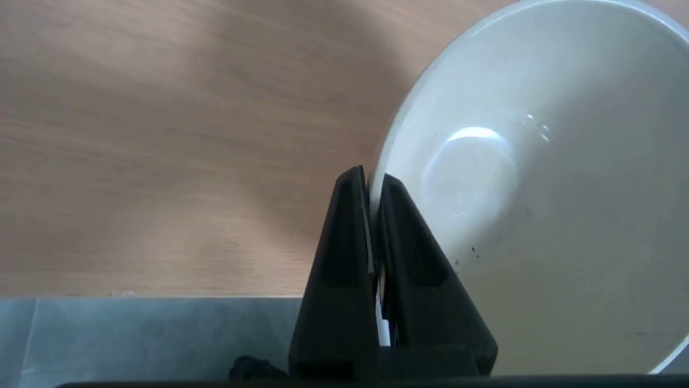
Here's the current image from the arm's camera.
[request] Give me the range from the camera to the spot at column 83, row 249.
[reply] 5.3 in, roughly.
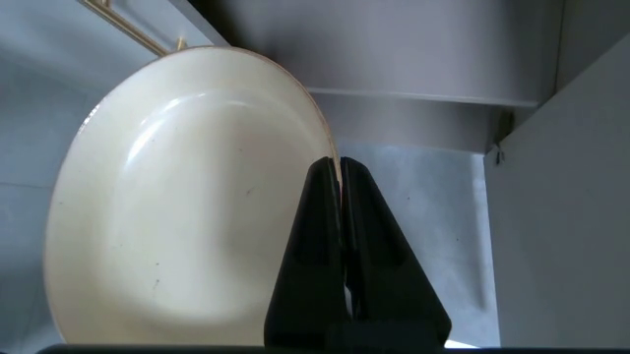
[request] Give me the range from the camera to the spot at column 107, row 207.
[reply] 7.1 in, roughly.
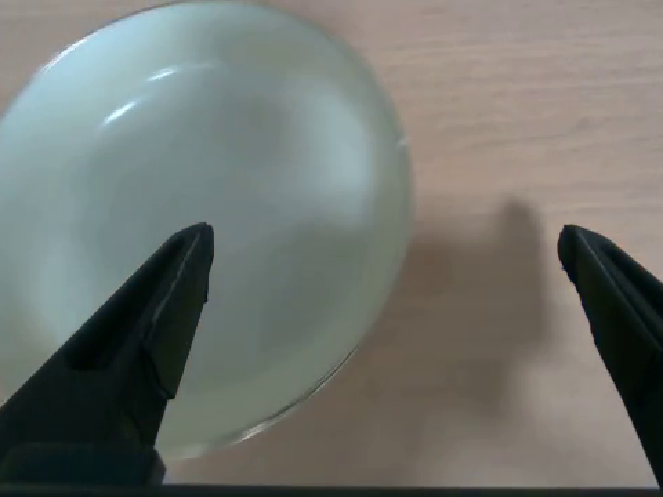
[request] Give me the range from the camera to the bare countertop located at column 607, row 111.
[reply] 6.8 in, roughly.
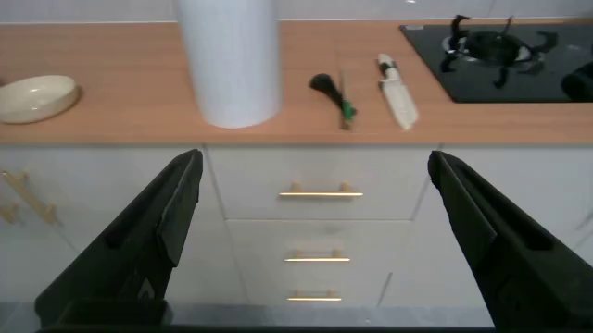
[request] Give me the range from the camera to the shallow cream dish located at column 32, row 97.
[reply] 21.1 in, roughly.
